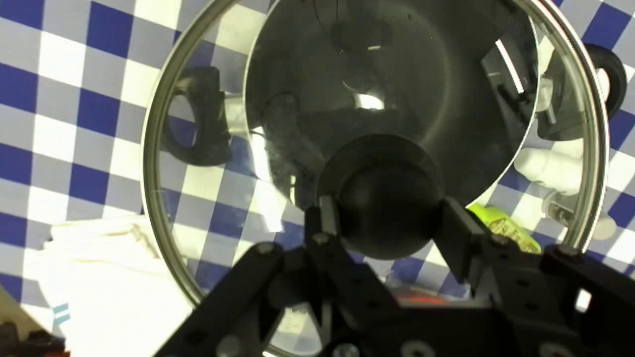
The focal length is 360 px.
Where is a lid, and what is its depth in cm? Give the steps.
Pixel: (303, 83)
Opposite edges: (143, 160), (599, 96)
Size in the image = sqrt((599 - 143)**2 + (160 - 96)**2) = 460 px
True size ~ 25.3 cm
Depth = focal length * true size / size in the image = 360 * 25.3 / 460 = 19.8 cm
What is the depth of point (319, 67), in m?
0.217
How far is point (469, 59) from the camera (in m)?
0.216
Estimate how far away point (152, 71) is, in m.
0.382
